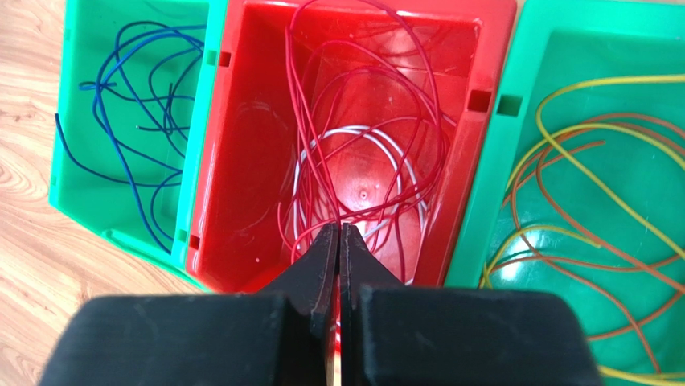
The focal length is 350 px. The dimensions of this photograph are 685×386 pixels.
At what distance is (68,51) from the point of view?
20.2 cm

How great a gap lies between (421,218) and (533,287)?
68 mm

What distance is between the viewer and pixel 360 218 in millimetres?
213

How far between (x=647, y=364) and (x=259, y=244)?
0.208 m

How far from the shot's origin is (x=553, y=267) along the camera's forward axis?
0.581 ft

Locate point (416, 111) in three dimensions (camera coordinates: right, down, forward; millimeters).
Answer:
(45, -46, 200)

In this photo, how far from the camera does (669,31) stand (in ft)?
0.319

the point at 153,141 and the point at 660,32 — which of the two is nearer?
the point at 660,32

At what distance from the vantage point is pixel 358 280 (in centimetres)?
8.5

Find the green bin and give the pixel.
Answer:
(514, 153)

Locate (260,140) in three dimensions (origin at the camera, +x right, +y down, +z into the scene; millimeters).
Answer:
(-42, -27, 188)

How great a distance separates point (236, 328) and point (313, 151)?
0.196 metres

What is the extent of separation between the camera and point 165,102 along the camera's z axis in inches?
10.31

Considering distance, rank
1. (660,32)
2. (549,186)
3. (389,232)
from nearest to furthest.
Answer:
1. (660,32)
2. (549,186)
3. (389,232)

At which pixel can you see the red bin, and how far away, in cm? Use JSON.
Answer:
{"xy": [482, 44], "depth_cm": 11.7}

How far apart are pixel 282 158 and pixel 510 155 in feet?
0.439

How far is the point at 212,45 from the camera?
0.529 feet

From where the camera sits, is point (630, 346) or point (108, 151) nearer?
point (630, 346)

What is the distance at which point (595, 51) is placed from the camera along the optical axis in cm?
11.1
